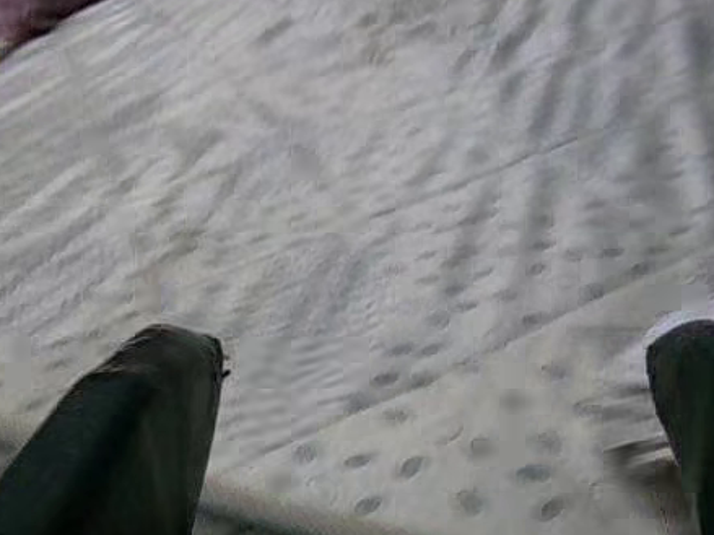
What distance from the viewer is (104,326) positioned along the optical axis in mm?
279

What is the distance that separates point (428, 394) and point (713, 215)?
0.141 meters

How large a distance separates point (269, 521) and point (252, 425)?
0.120ft

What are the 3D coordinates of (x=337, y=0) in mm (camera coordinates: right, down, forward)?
(-17, -239, 614)

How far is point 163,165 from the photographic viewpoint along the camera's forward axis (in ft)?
1.313

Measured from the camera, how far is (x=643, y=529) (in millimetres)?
163

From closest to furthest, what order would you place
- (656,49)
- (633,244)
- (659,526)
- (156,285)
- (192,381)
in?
(192,381), (659,526), (633,244), (156,285), (656,49)

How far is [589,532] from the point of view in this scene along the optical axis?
16.6 centimetres

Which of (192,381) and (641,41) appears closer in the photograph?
(192,381)

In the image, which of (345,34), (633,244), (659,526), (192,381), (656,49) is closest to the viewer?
(192,381)

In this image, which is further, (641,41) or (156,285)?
(641,41)

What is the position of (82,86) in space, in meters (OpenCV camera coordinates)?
(-0.221, -0.144, 0.556)

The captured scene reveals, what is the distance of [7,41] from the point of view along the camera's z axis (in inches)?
27.32

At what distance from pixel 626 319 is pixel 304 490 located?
0.121 metres

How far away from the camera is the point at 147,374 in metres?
0.076

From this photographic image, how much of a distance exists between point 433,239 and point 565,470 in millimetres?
125

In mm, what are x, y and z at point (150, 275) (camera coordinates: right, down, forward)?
(-92, 4, 304)

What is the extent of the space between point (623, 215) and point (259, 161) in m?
0.200

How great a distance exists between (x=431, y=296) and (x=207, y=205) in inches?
5.78

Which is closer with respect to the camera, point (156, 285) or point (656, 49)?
point (156, 285)

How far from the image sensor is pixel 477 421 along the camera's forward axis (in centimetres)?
20.1

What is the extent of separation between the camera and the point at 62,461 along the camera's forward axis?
62 millimetres

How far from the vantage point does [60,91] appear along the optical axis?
55.5cm
